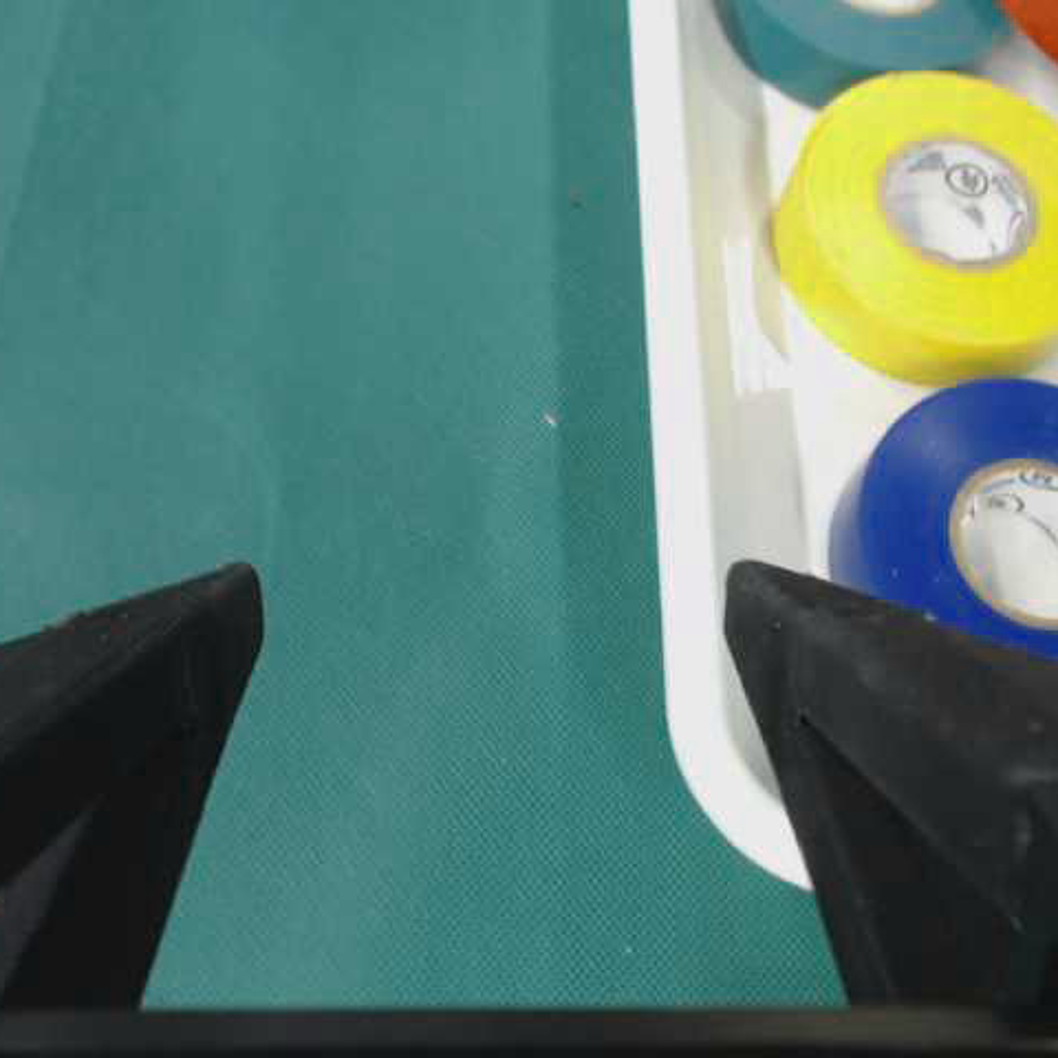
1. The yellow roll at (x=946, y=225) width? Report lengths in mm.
72 millimeters
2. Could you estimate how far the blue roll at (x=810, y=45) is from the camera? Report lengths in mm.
336 millimeters
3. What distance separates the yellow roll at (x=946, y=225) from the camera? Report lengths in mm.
341 millimeters
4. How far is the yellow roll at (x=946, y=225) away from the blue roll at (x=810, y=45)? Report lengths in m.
0.054 meters
